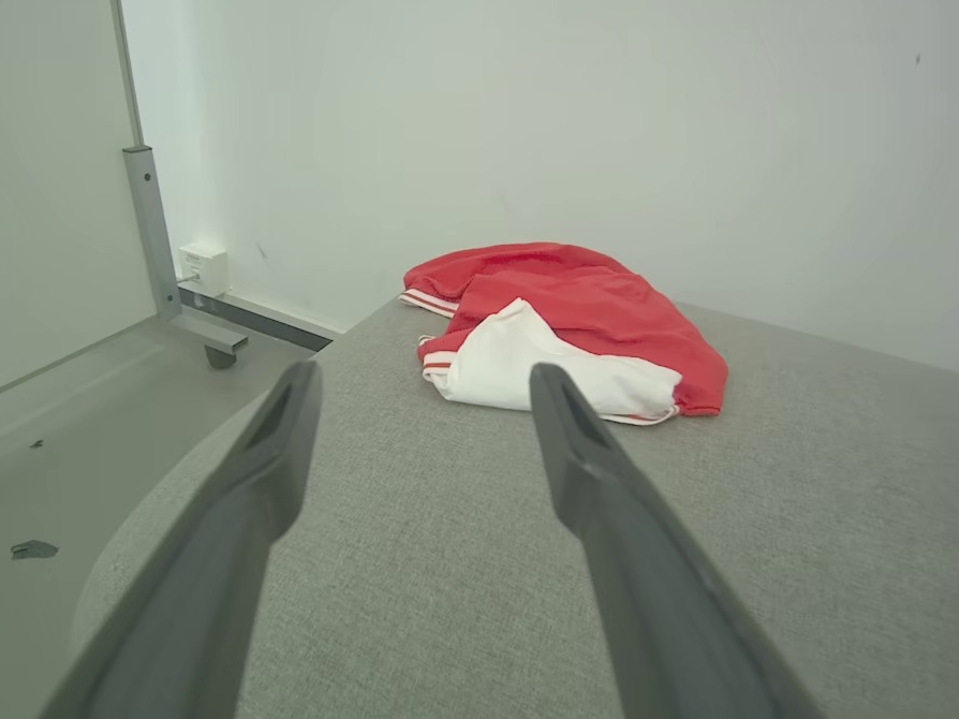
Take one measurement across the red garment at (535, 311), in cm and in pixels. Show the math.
True span ≈ 25.3 cm
Edges: (406, 288), (708, 344)
Apparent span = √((708 - 406)² + (344 - 288)²) = 307 px
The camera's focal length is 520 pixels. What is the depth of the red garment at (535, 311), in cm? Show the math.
Depth = focal length × true span / apparent span = 520 × 25.3 / 307 = 42.9 cm
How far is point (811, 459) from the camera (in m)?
0.294
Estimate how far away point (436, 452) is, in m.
0.306
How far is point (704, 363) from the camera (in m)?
0.347
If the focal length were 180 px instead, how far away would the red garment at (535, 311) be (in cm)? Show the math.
Depth = focal length × true span / apparent span = 180 × 25.3 / 307 = 14.8 cm
